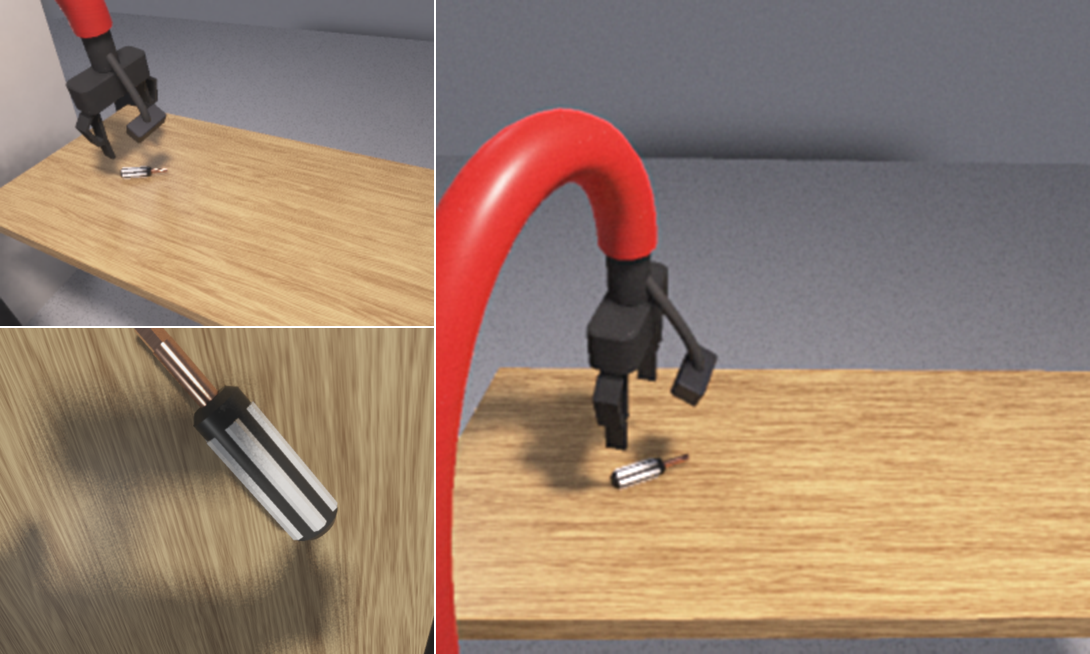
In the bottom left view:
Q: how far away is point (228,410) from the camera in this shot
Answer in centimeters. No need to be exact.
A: 13
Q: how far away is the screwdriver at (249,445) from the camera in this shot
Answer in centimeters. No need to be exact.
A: 14
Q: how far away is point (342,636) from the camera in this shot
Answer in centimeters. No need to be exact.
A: 20
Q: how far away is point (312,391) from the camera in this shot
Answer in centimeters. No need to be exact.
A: 15
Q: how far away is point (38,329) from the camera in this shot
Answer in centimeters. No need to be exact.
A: 16
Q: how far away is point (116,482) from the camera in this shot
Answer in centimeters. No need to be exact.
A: 18
